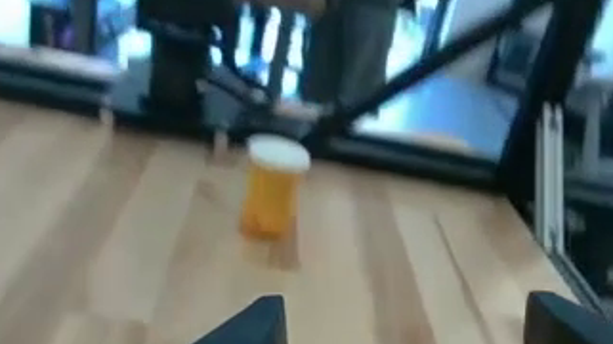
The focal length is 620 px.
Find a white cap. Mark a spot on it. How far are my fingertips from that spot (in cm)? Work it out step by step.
Where the fingertips would meet: at (405, 322), depth ≈ 11.0 cm
White cap: at (275, 151), depth ≈ 45.1 cm
Forward = object depth - fingertip depth = 45.1 - 11.0 = 34.1 cm
Right of the fingertips ≈ -6.3 cm
Down from the fingertips ≈ -6.4 cm
Distance = √(forward² + right² + down²) = √(34.1² + (-6.3)² + (-6.4)²) = 35.3 cm
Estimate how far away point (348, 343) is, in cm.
37.9
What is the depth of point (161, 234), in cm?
43.6
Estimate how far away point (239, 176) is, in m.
0.551
